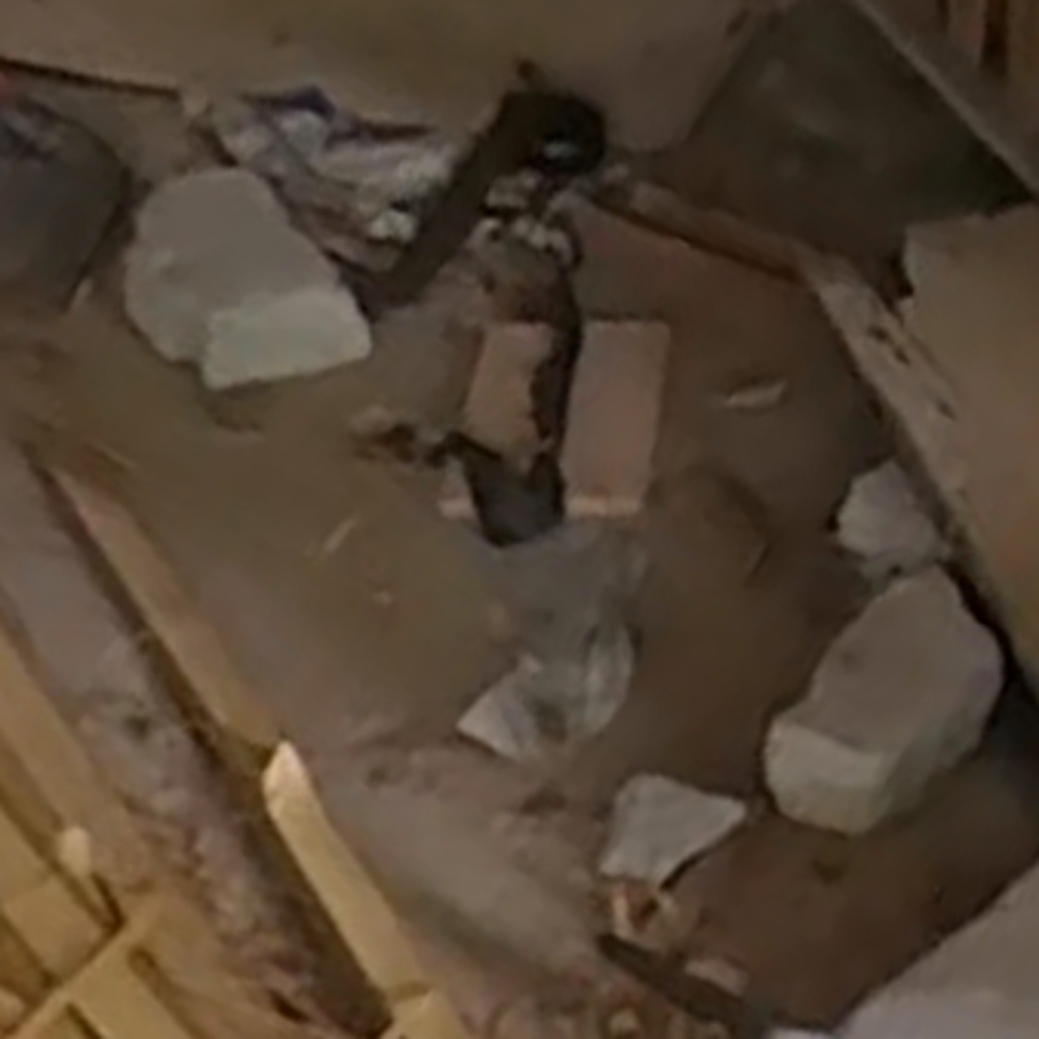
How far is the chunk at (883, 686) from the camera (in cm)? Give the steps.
Endpoints: (782, 815), (978, 619)
Real size ~ 14.4 cm
Size in the image = sqrt((978 - 782)**2 + (815 - 619)**2) = 277 px
Focal length ~ 2390 px
Distance = focal length * real size / size in the image = 2390 * 14.4 / 277 = 124.2 cm
